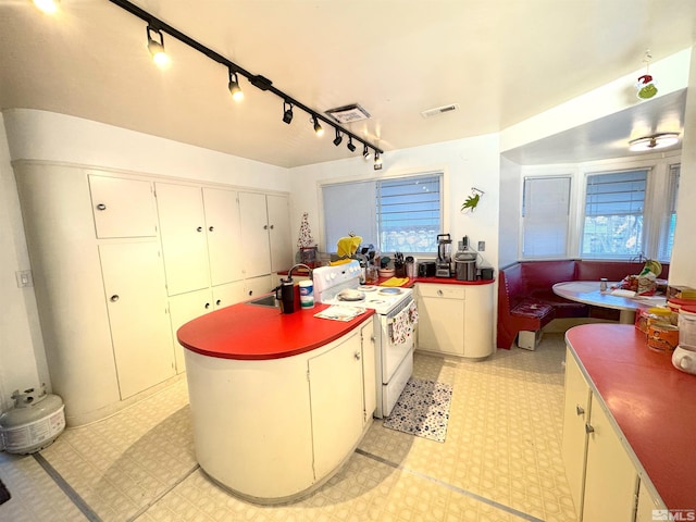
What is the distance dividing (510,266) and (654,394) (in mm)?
2660

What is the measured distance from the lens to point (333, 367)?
1596 millimetres

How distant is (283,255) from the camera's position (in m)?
4.14

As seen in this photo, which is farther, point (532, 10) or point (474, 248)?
point (474, 248)

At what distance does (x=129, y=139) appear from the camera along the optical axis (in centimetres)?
246

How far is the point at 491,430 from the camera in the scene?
80.3 inches

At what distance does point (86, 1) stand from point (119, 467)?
2.57 meters

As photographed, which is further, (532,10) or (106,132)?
(106,132)

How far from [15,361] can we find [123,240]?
1149 millimetres

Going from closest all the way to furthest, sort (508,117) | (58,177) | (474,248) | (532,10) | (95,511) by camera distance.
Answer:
(532,10) → (95,511) → (58,177) → (508,117) → (474,248)

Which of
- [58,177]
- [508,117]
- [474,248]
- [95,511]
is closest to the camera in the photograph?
[95,511]

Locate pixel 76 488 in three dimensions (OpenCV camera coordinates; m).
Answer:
(-1.66, 1.39, 1.68)

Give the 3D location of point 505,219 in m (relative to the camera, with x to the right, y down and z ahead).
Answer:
(1.88, -0.50, 3.29)

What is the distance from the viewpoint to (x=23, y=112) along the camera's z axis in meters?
1.98

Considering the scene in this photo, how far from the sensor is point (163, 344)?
2.71 metres

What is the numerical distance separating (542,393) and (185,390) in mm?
3333

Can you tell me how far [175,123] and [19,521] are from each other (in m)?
2.78

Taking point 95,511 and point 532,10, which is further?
point 95,511

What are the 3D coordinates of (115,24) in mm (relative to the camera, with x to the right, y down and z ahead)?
(-1060, -1079, 1255)

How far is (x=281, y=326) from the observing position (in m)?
1.70

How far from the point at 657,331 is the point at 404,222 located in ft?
8.54

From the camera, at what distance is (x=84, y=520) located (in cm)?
149

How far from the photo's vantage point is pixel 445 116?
248 centimetres
